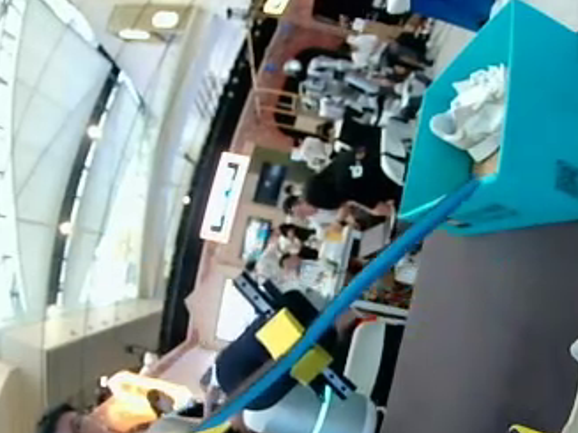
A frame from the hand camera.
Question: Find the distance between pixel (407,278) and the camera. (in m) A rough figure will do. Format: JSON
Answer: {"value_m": 2.5}

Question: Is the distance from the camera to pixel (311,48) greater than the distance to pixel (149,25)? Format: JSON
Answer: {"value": true}

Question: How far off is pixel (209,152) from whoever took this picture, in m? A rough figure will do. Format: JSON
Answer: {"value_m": 7.7}

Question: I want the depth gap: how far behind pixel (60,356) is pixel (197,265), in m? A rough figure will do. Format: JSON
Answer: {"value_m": 2.7}

